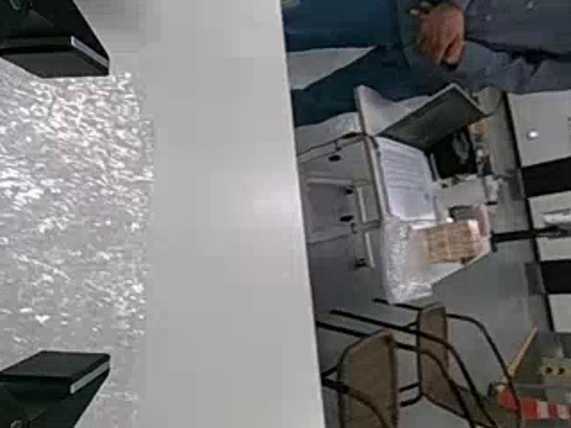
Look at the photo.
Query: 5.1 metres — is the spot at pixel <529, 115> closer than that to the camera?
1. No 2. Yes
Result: 1
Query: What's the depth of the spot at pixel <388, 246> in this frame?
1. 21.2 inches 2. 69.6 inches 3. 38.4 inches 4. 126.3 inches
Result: 3
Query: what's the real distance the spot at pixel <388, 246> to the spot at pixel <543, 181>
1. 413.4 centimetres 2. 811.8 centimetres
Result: 2
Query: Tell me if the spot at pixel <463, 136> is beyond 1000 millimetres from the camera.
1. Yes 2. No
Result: 1
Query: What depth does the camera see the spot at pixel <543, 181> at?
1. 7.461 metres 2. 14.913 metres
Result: 1
